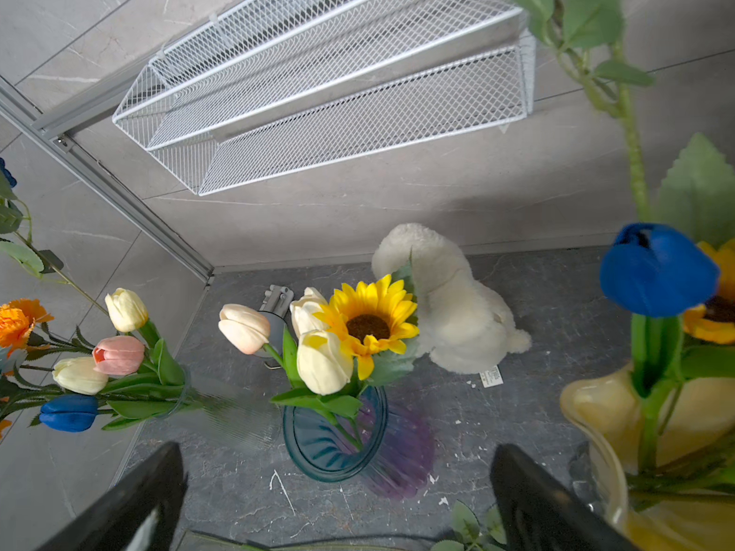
- Rejecting the object shown higher in the frame, which of the dark-blue tulip seen at 658,275 or the blue tulip seen at 68,414 would be chosen?
- the blue tulip
- Would the dark-blue tulip seen at 658,275 need a longer hook than the pink tulip seen at 118,353 to pull it in to the camera?
- no
- If you ran a tape measure from the lens to each object, which of the dark-blue tulip seen at 658,275 or the blue tulip seen at 68,414 would give the smaller reading?
- the dark-blue tulip
- To approach the dark-blue tulip seen at 658,275 from the side facing the blue tulip seen at 68,414, do I come in from the left or right, in the camera view?
- left
- To give the dark-blue tulip seen at 658,275 more sideways clearance from the blue tulip seen at 68,414, which way should the dark-blue tulip seen at 658,275 be slid in the image, right or left?
- right
- Swinging the camera left or right would put the pink tulip seen at 118,353 closer to the centre of view. Which is it?
- left
